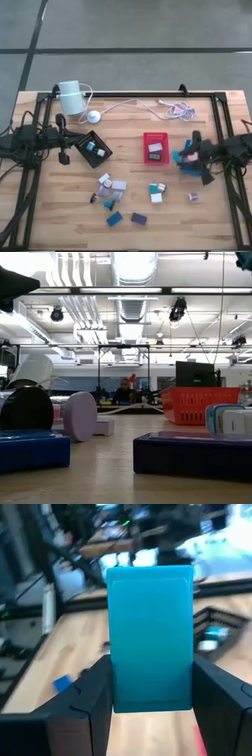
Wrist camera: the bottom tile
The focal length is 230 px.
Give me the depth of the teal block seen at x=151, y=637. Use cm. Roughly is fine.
Approximately 10 cm

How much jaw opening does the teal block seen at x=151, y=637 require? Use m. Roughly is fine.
Approximately 0.03 m

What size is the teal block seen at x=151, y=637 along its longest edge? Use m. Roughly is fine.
Approximately 0.06 m

